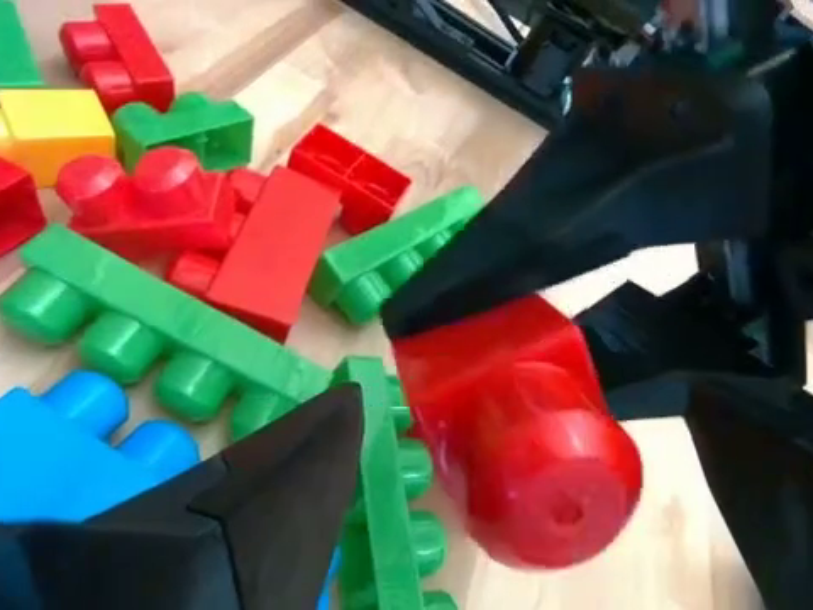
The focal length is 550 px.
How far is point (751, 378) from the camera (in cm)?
14.1
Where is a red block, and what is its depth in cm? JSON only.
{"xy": [537, 460], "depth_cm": 8.6}
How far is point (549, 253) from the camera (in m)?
0.116
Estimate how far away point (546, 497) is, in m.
0.087
